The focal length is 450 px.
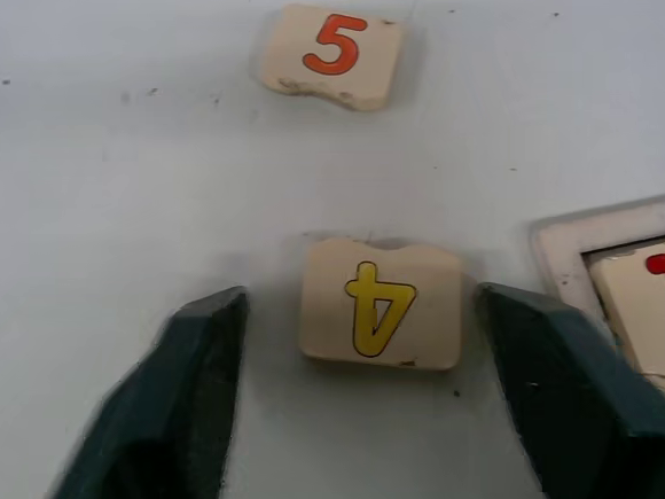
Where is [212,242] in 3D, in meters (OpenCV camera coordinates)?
(-0.029, -0.002, 0.110)

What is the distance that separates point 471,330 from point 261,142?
0.07 meters

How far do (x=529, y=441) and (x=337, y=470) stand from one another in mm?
38

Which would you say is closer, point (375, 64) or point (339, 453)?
point (339, 453)

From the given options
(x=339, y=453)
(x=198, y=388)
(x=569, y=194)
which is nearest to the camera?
(x=198, y=388)

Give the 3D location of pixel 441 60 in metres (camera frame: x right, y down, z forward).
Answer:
(0.030, -0.053, 0.127)

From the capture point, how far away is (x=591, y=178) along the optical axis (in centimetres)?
11.5

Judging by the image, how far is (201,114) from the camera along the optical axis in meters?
0.12

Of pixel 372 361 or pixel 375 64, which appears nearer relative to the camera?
pixel 372 361

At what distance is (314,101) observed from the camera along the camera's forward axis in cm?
12.3

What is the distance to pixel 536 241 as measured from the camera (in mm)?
109

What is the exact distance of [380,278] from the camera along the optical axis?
4.06 inches

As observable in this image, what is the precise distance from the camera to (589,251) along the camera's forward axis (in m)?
0.11

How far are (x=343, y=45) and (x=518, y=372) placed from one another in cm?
9.3

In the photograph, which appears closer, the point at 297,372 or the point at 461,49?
the point at 297,372

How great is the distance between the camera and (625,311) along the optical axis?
99 mm

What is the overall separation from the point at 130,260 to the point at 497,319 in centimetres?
8.4

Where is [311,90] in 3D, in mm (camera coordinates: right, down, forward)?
(-6, -43, 121)

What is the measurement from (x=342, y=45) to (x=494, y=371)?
9.2 cm

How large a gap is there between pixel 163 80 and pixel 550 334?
0.379 feet

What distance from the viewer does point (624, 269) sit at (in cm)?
10.1

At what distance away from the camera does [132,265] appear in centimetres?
10.9

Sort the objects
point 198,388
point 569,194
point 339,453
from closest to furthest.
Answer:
point 198,388
point 339,453
point 569,194
